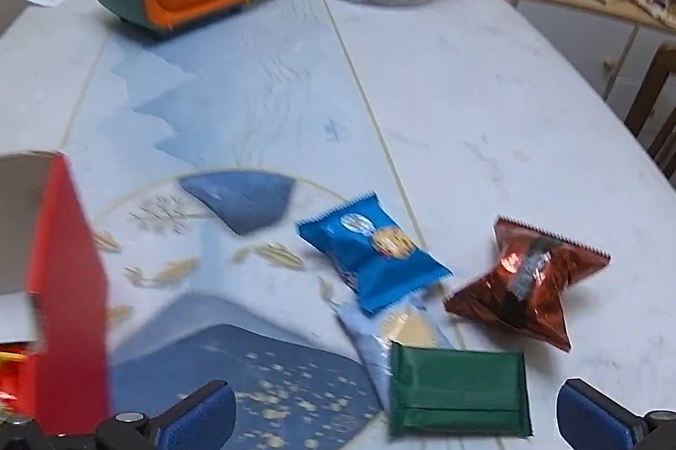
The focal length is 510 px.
Edge to edge, the green packet at column 442, row 391 spans 4.8cm.
The depth of the green packet at column 442, row 391 is 27.3cm.
